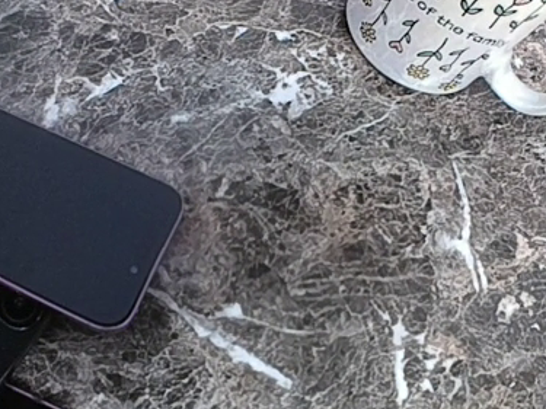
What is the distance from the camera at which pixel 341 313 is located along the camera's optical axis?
0.729 ft

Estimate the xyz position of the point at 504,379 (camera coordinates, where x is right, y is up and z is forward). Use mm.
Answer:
(120, -89, 229)

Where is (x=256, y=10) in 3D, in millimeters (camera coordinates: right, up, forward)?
(-10, 106, 260)

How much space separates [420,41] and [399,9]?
0.71 inches

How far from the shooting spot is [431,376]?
0.221 metres

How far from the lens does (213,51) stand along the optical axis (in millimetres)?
247

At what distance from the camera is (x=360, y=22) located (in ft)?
0.806

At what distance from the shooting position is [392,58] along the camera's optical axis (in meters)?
0.242

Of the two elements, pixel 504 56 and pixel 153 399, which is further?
pixel 504 56

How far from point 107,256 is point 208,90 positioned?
3.78 inches

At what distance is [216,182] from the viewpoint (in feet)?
0.748

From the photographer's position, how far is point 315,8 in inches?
10.55

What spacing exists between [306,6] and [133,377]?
211mm

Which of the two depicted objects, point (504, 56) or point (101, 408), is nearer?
point (101, 408)

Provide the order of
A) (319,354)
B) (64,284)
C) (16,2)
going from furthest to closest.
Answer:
1. (16,2)
2. (319,354)
3. (64,284)

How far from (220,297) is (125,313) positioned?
0.044 metres

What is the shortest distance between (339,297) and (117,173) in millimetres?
114

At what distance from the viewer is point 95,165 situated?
209 mm

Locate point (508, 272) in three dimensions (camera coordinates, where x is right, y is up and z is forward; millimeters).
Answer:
(126, -35, 246)

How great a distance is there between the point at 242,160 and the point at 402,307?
103 mm

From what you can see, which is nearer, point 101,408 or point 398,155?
point 101,408

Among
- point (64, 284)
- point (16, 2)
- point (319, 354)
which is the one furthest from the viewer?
point (16, 2)

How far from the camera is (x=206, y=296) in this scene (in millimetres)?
213
